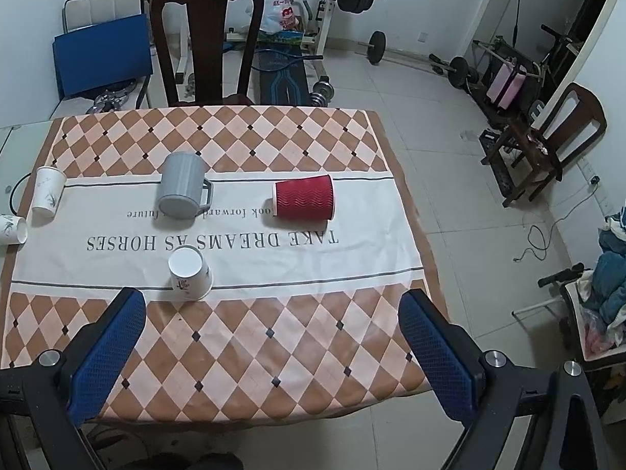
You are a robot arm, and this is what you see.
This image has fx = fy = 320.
the red ribbed paper cup located at (306,197) camera depth (millimeters): 515
the red ribbed paper cup located at (306,197) length (millimeters): 100
real distance the red ribbed paper cup located at (306,197) to the white paper cup located at (192,278) (millimeters): 224
the red ribbed paper cup located at (306,197)_width (millimeters): 69
farther object (the grey mug located at (184,180) | the white paper cup located at (192,278)): grey mug
